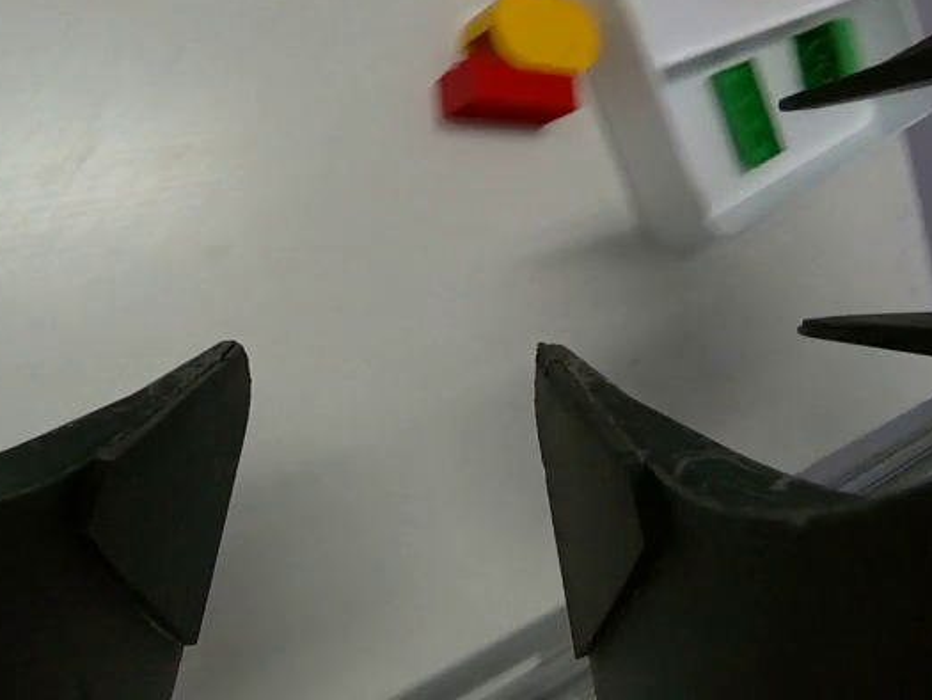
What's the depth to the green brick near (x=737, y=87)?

The camera is 43.5 cm from the green brick near (x=737, y=87).

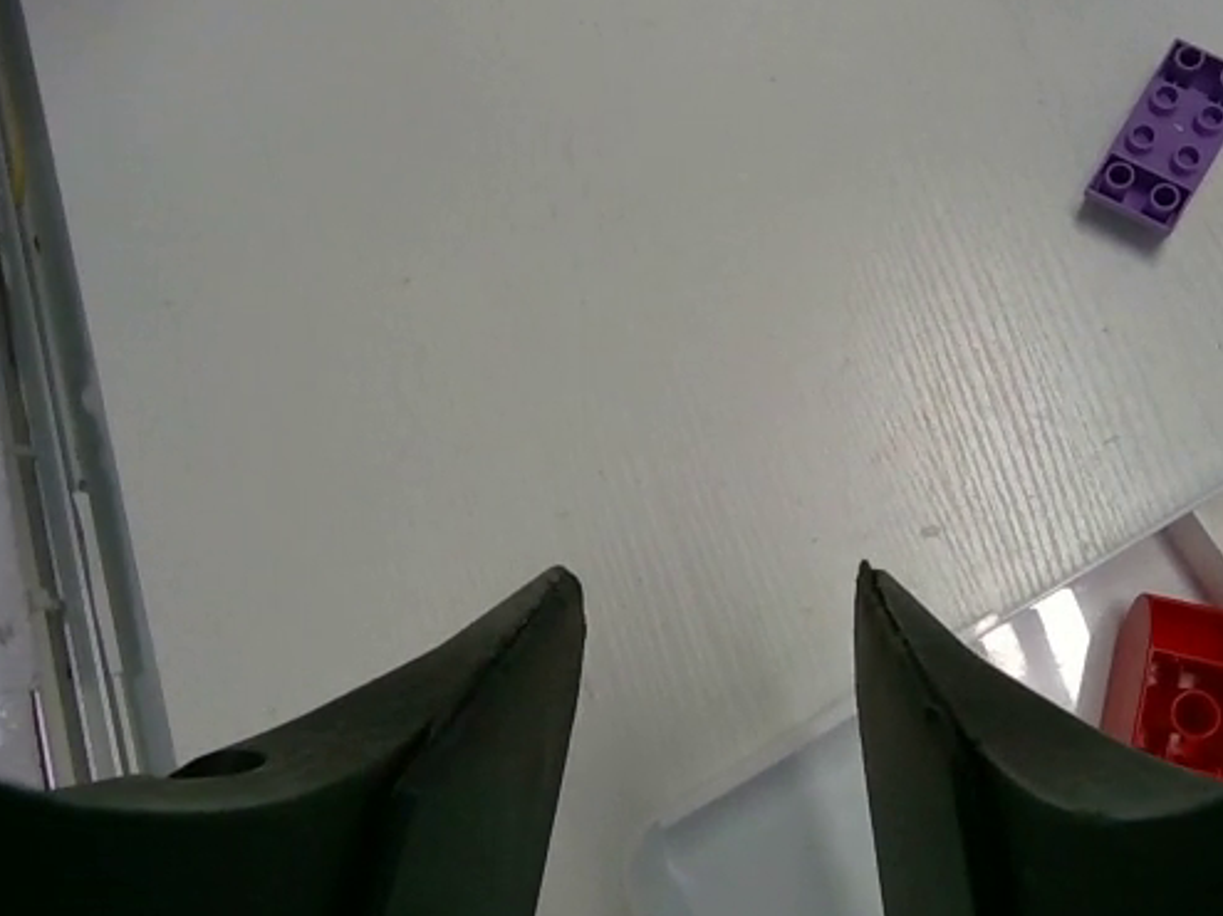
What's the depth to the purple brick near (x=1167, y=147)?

The camera is 31.9 cm from the purple brick near (x=1167, y=147).

